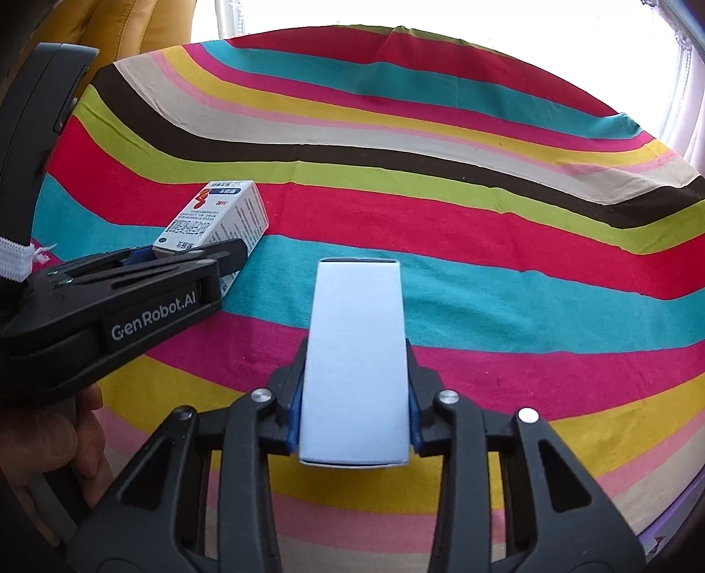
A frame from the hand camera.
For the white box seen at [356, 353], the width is 3.4 centimetres.
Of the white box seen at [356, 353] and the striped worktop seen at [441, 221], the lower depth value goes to the white box.
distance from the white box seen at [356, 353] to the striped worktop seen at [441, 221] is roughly 14.2 centimetres
